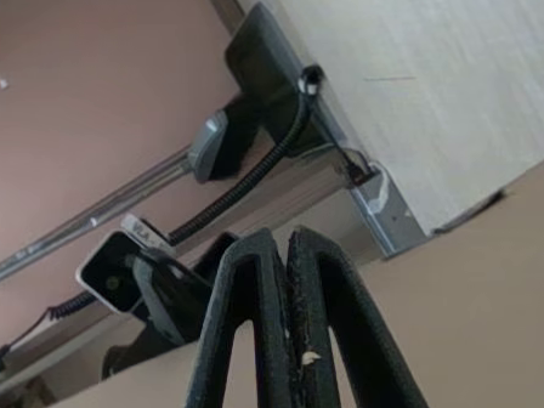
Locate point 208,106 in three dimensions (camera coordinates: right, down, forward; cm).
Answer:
(-12.5, -18.4, 151.3)

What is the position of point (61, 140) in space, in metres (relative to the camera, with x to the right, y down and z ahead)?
(-0.402, -0.119, 1.477)

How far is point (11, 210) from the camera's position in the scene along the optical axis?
1472mm

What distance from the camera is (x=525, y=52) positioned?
0.535 m

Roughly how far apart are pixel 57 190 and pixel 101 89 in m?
0.208

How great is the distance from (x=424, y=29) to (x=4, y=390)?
1.003m

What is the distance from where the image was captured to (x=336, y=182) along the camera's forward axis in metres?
1.273

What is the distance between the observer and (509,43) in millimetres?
551

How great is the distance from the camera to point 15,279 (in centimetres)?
148.0

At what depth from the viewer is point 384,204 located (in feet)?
3.758

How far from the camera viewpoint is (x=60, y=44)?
1.466 meters

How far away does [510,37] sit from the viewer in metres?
0.546

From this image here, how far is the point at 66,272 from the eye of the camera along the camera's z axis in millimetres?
1500

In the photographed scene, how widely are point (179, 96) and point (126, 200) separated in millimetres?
222

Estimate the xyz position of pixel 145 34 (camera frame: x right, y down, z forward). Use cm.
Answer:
(-24.1, -31.5, 148.7)
